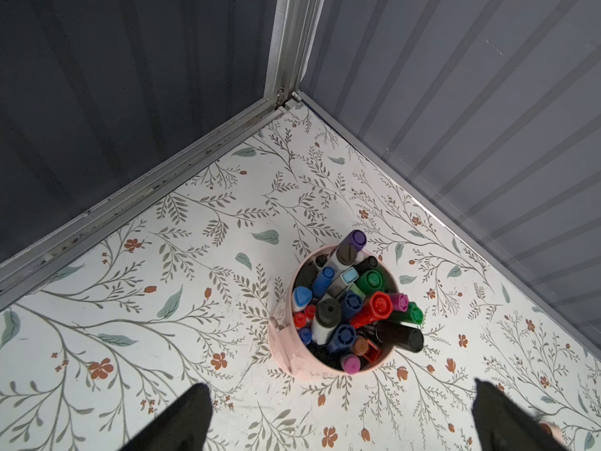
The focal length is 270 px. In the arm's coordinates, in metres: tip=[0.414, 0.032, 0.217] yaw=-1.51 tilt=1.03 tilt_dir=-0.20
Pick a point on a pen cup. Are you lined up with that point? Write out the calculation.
Pen cup: at (306, 362)
Going straight down, the gripper lands at: (258, 400)
Gap right in the picture ≈ 0.017 m
Gap up in the picture ≈ 0.021 m
Picture right, in the arm's axes = (cos(yaw), sin(yaw)) = (cos(-1.51), sin(-1.51)) = (0.061, -0.998)
Picture up, in the arm's axes = (-sin(yaw), cos(yaw)) = (0.998, 0.061)
Move = gap right × picture right + gap up × picture up = 0.017 × (0.061, -0.998) + 0.021 × (0.998, 0.061) = (0.022, -0.016) m
Target = tip + move = (0.414, 0.032) + (0.022, -0.016) = (0.436, 0.016) m
Length of the move = √(0.022² + (-0.016)²) = 0.027 m
Lined up (within 0.02 m)? 0.027 ≥ 0.02, so no
